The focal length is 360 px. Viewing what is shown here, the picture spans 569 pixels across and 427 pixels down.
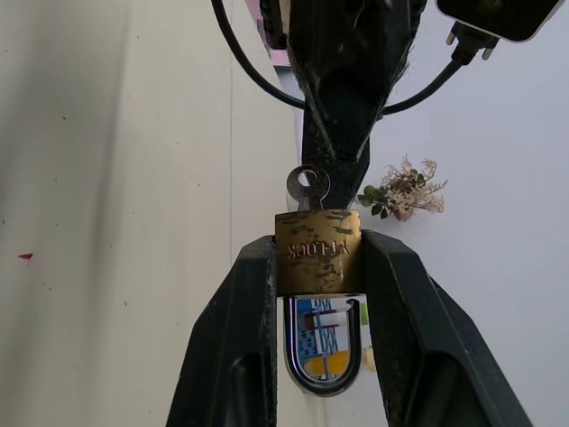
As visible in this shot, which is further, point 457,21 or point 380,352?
point 457,21

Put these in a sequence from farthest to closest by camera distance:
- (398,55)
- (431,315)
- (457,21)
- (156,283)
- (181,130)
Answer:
(181,130) → (156,283) → (457,21) → (398,55) → (431,315)

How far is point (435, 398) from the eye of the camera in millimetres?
62

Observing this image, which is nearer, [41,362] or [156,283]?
[41,362]

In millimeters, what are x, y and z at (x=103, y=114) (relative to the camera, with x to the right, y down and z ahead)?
(-121, -66, 234)

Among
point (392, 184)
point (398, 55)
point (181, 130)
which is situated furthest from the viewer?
point (392, 184)

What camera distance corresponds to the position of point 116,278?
0.22m

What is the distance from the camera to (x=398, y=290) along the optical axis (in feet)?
0.23

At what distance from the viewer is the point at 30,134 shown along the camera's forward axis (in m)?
0.18

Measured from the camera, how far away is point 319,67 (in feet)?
0.29

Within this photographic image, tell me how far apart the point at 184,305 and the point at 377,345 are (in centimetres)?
22.1

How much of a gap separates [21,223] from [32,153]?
38mm

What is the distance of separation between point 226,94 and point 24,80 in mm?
292

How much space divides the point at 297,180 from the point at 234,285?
4.0 centimetres

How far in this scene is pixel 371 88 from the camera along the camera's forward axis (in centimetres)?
9.1

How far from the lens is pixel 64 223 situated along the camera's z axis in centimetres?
18.8

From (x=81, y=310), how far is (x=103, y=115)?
0.13 metres

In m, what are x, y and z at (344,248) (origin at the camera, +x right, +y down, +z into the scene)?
(0.016, 0.009, 0.094)

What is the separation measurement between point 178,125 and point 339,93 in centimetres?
25.9

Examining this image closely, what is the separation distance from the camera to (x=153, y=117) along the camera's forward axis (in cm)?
28.5

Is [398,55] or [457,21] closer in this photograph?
[398,55]

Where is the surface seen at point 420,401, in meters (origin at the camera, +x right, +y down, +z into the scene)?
(0.024, 0.034, 0.064)

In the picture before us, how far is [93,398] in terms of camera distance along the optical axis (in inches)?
7.20
